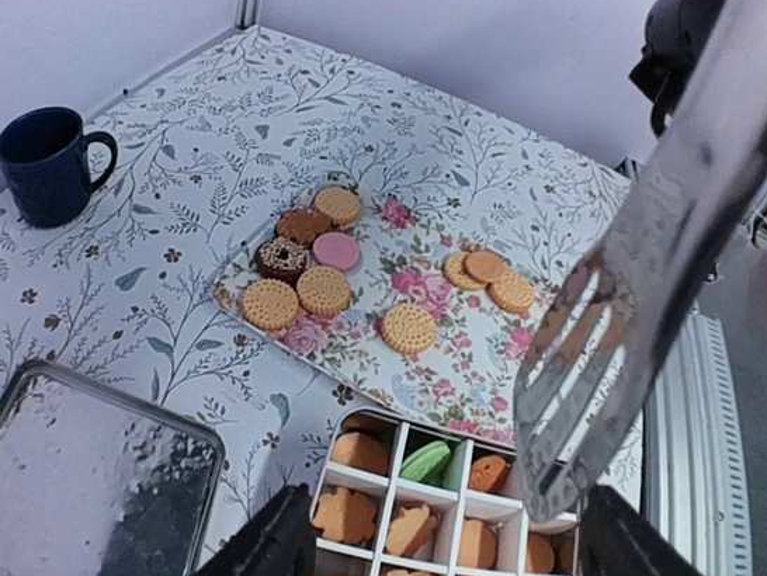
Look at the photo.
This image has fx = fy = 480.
1. If you're looking at the cookie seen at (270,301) in the image and want to look at the lid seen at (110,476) next, which way do you shift your gaze, left or right?
left
2. Suppose the picture is reflected across a vertical line. Would the cookie then sit to the left or right of the lid?
left
3. Turn the image a quarter turn counterclockwise. Which of the cookie or the lid would then be further right?
the lid
